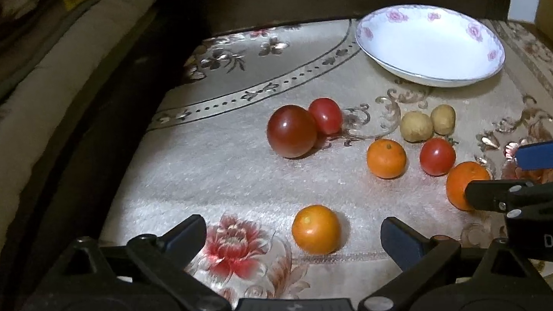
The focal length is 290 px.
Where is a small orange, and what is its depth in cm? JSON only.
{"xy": [316, 229], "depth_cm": 16.4}
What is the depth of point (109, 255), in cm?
8.1
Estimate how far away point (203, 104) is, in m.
0.310
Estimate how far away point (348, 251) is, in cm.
17.9
